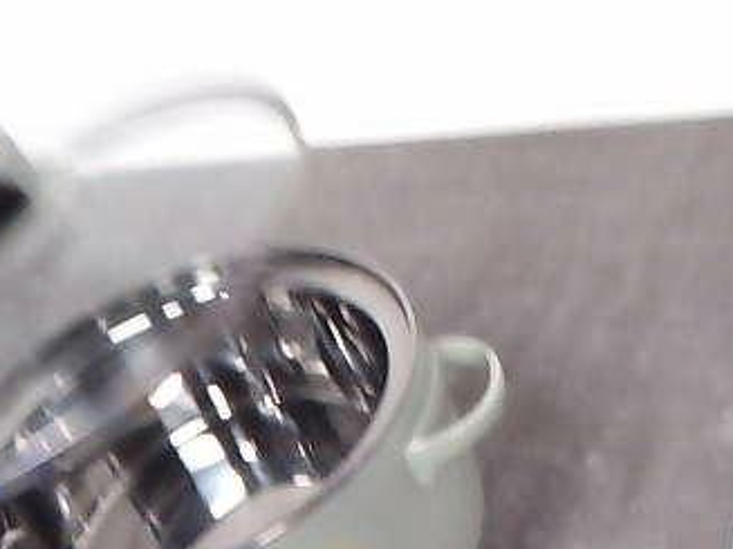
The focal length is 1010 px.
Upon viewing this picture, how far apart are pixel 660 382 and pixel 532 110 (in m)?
0.353

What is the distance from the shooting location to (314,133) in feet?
3.180

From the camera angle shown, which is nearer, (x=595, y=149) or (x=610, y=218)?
(x=610, y=218)

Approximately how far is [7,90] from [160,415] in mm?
666

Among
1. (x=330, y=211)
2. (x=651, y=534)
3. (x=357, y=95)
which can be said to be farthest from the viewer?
(x=357, y=95)

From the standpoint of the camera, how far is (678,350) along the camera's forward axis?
58.6cm

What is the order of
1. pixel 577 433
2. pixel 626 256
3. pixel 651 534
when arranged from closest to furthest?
pixel 651 534 < pixel 577 433 < pixel 626 256

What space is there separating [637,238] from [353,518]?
1.227 feet

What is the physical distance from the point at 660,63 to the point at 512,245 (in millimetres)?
192

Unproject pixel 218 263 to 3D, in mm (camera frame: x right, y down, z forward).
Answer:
(-77, -6, 534)

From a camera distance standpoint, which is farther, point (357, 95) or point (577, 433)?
point (357, 95)

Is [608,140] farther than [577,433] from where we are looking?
Yes

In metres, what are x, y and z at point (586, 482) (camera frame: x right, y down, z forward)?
(0.117, 0.110, 0.525)

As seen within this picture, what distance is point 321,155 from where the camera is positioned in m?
0.957

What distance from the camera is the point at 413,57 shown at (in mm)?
876

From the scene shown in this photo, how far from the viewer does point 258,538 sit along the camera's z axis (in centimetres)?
37.4

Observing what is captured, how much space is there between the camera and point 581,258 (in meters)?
0.693

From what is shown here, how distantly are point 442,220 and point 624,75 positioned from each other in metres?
0.184

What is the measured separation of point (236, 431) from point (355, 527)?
0.164 metres

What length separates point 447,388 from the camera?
0.442 m

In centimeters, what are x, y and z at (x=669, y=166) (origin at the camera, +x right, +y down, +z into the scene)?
(22.4, -7.9, 75.3)

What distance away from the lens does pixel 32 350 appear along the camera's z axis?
520 millimetres

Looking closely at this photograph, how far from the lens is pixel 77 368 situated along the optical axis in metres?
0.519
